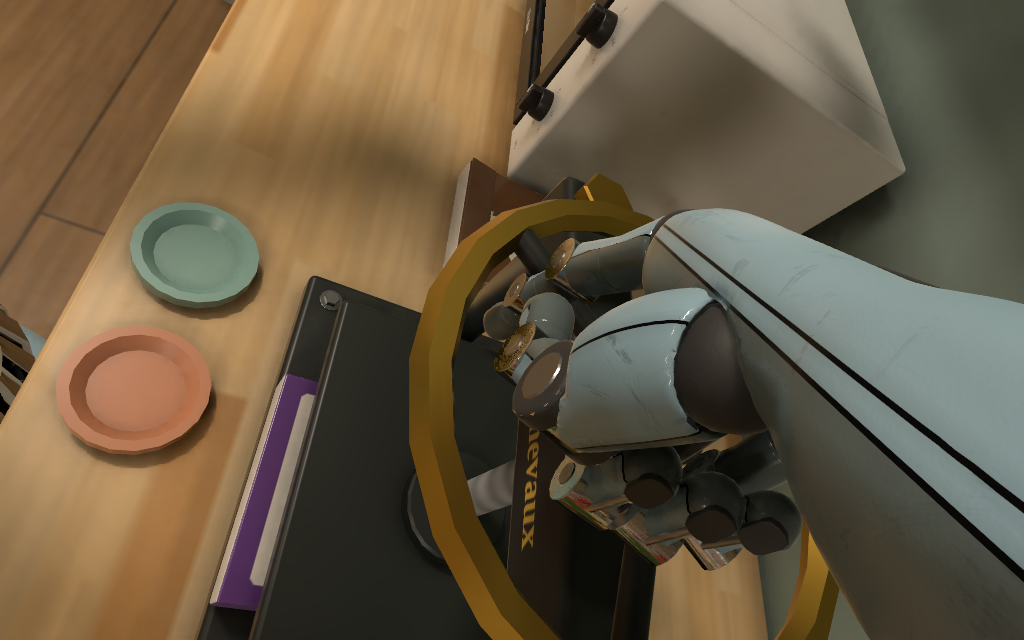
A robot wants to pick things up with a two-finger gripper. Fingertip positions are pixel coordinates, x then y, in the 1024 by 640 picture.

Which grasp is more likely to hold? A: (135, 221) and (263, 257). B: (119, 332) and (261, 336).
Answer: A

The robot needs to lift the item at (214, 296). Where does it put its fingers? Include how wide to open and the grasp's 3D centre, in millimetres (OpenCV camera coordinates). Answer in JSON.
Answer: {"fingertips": [[125, 233], [259, 248]], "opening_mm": 90, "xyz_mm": [-241, -60, 453]}

